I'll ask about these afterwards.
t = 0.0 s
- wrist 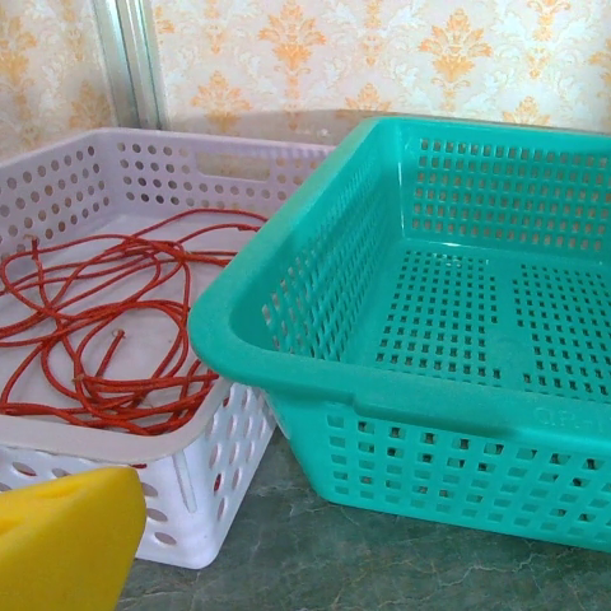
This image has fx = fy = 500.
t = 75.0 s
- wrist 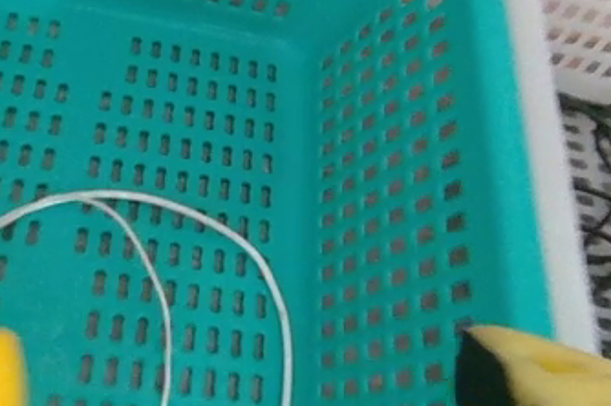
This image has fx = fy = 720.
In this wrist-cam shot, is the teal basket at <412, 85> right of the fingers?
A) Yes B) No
A) Yes
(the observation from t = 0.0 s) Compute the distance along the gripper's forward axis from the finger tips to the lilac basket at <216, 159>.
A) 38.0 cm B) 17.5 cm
A) 38.0 cm
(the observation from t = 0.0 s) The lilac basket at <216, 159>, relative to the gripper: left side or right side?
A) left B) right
A) left
